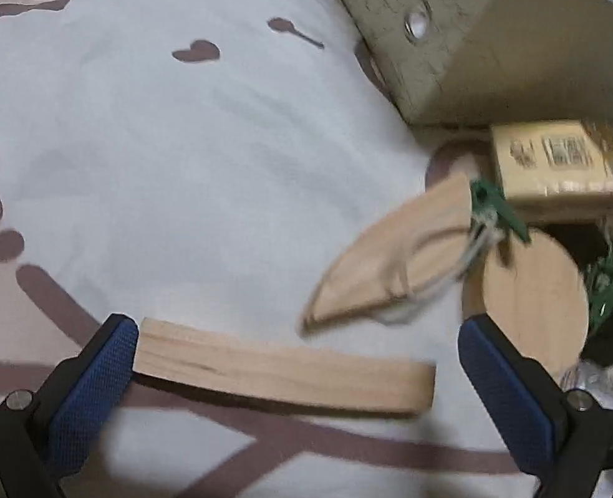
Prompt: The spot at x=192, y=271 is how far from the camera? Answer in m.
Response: Approximately 0.127 m.

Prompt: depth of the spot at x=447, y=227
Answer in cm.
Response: Somewhere near 14.6 cm.

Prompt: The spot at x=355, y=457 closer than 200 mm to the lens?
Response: yes

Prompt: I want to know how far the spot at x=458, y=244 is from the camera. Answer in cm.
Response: Estimated at 14.5 cm.

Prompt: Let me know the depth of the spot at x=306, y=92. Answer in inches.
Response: Approximately 7.1 in.

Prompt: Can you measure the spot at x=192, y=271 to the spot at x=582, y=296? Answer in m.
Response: I'd say 0.171 m.

